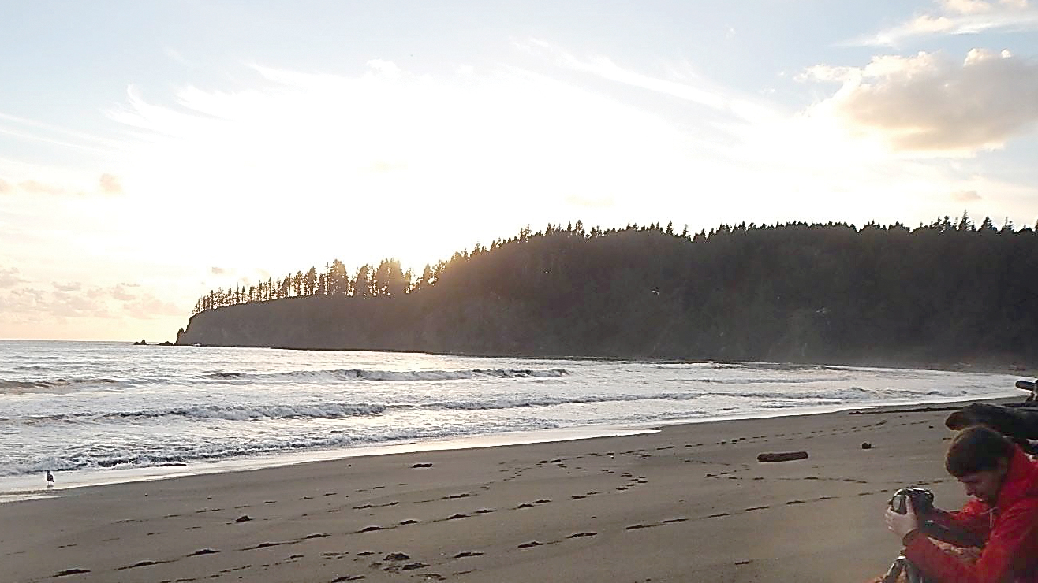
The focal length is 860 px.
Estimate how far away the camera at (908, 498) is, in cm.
279.7
